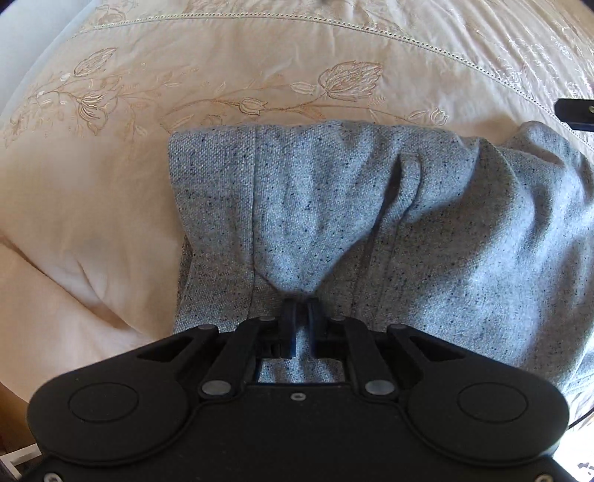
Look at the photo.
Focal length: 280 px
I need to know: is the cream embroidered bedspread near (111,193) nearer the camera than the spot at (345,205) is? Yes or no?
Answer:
No
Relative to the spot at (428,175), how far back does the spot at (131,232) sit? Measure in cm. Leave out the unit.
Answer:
2.7
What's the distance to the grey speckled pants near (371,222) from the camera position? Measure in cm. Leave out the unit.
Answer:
14.3
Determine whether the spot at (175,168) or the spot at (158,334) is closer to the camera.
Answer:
spot at (175,168)
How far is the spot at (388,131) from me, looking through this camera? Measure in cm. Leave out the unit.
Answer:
13.2
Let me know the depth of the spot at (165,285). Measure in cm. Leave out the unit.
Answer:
15.4
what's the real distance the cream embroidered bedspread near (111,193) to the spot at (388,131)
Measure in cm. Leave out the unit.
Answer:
18.3
